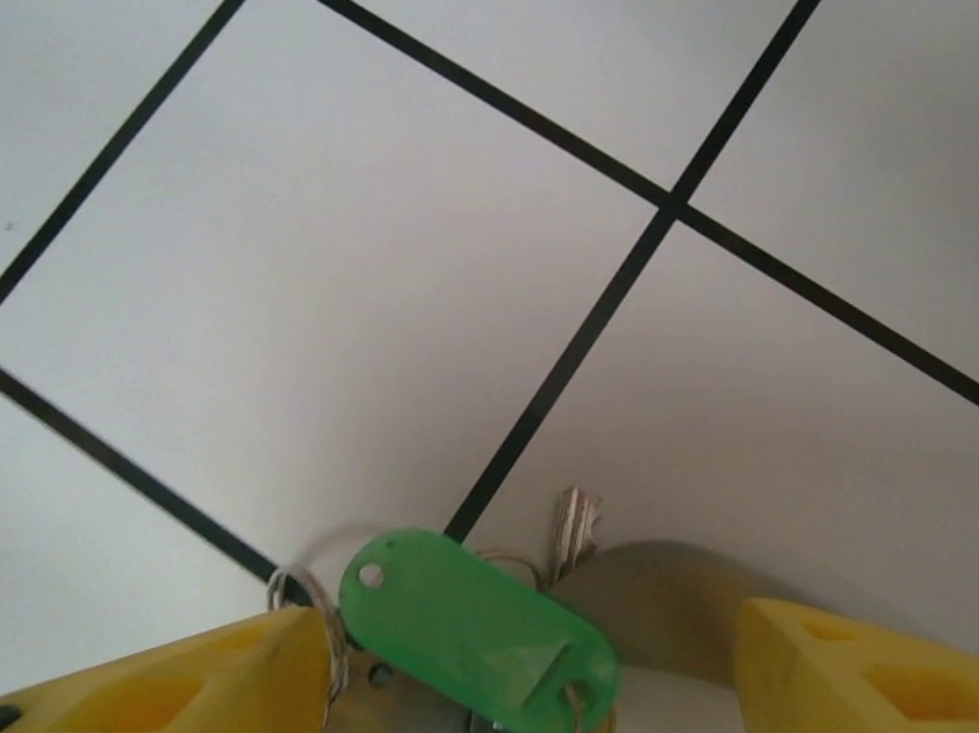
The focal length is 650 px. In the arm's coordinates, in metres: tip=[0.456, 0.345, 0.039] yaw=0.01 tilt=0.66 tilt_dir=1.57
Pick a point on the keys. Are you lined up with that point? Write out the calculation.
Keys: pixel (473, 632)
Where the gripper would land if lowered vertically: (528, 628)
Error right in the image ~ -0.008 m
Error up in the image ~ -0.001 m
Image right, in the arm's axes = (cos(yaw), sin(yaw)) = (cos(0.01), sin(0.01)) = (1.000, 0.010)
Image up, in the arm's axes = (-sin(yaw), cos(yaw)) = (-0.010, 1.000)
Move = error right * image right + error up * image up = -0.008 * (1.000, 0.010) + (-0.001) * (-0.010, 1.000) = (-0.008, -0.001) m
Goal = tip + move = (0.456, 0.345) + (-0.008, -0.001) = (0.448, 0.344) m
Distance to move = sqrt((-0.008)**2 + (-0.001)**2) = 0.008 m
Lined up (within 0.02 m)? 0.008 < 0.02, so yes
